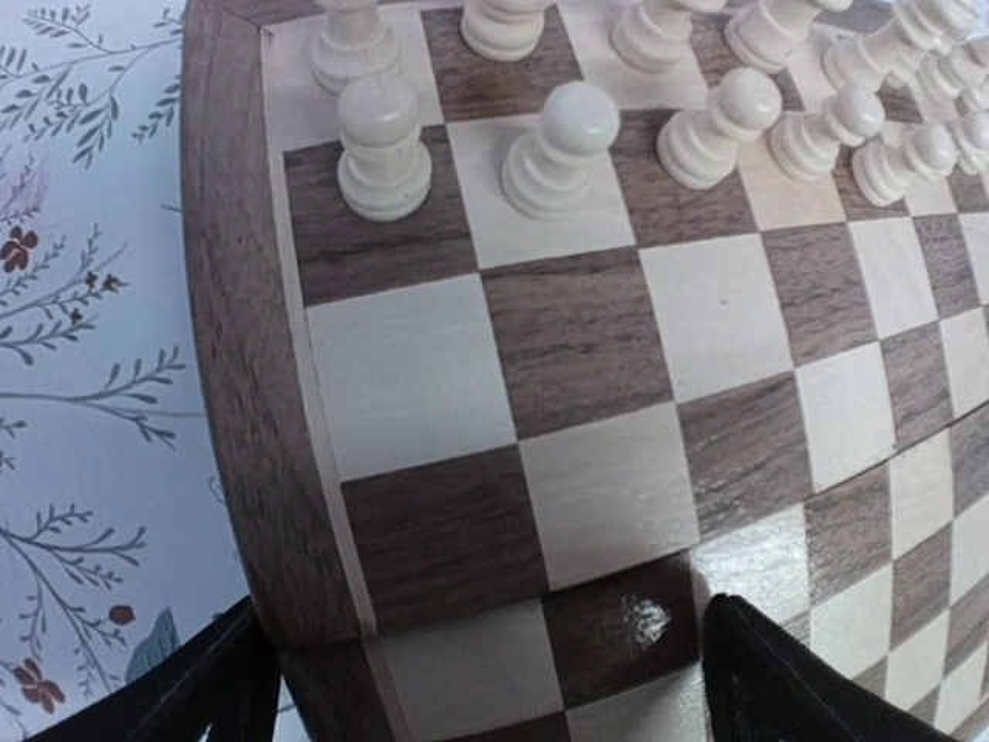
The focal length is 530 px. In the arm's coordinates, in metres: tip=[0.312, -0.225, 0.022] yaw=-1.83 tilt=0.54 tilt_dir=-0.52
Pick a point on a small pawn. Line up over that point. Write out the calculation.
Small pawn: at (387, 166)
Spot straight below the gripper: (492, 631)
Offset right in the image ≈ -0.019 m
Offset up in the image ≈ 0.084 m
Image right, in the arm's axes = (cos(yaw), sin(yaw)) = (cos(-1.83), sin(-1.83)) = (-0.256, -0.967)
Image up, in the arm's axes = (-sin(yaw), cos(yaw)) = (0.967, -0.256)
Move = offset right × image right + offset up × image up = -0.019 × (-0.256, -0.967) + 0.084 × (0.967, -0.256) = (0.086, -0.003) m
Target = tip + move = (0.312, -0.225) + (0.086, -0.003) = (0.398, -0.228) m
Distance to move = √(0.086² + (-0.003)²) = 0.086 m
Lined up already (within 0.02 m)? 0.086 ≥ 0.02, so no
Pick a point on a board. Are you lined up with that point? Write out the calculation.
Board: at (510, 436)
Spot straight below the gripper: (492, 631)
Offset right in the image ≈ 0.003 m
Offset up in the image ≈ 0.039 m
Image right, in the arm's axes = (cos(yaw), sin(yaw)) = (cos(-1.83), sin(-1.83)) = (-0.256, -0.967)
Image up, in the arm's axes = (-sin(yaw), cos(yaw)) = (0.967, -0.256)
Move = offset right × image right + offset up × image up = 0.003 × (-0.256, -0.967) + 0.039 × (0.967, -0.256) = (0.037, -0.013) m
Target = tip + move = (0.312, -0.225) + (0.037, -0.013) = (0.349, -0.238) m
Distance to move = √(0.037² + (-0.013)²) = 0.039 m
Lined up (within 0.02 m)? 0.039 ≥ 0.02, so no
